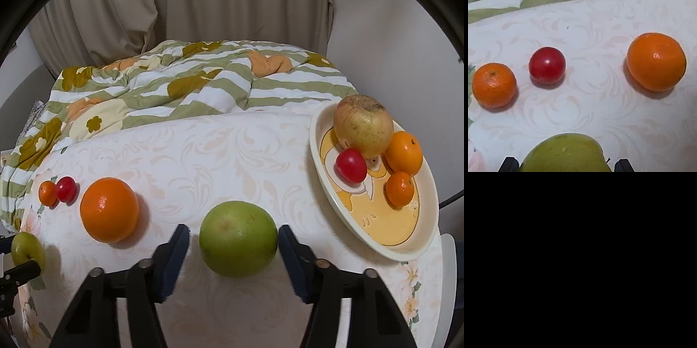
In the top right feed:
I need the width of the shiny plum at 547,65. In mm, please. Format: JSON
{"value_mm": 30}
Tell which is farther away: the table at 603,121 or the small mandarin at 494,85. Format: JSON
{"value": "table"}
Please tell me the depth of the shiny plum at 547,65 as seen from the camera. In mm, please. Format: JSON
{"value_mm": 167}
